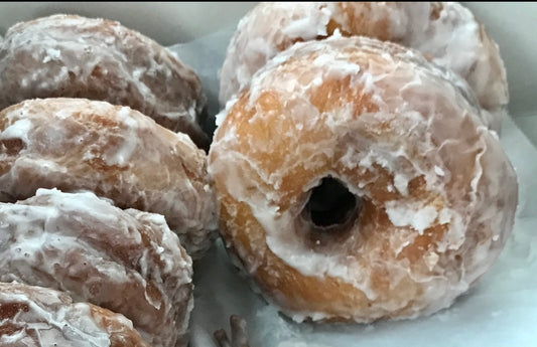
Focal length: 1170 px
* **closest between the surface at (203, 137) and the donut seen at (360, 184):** the donut seen at (360, 184)
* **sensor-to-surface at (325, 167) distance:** 0.346 meters
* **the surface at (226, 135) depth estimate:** 0.354 meters
